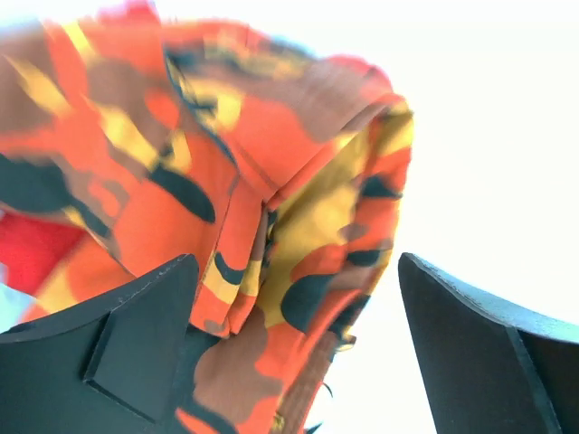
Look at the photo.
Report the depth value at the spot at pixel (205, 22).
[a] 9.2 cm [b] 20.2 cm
b
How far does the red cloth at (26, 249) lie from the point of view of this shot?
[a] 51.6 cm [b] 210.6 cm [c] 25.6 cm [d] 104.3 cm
c
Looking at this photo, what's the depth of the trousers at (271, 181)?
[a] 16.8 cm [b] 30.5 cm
a
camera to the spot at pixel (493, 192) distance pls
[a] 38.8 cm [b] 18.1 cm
a
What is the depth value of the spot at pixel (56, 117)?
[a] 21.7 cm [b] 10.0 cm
a
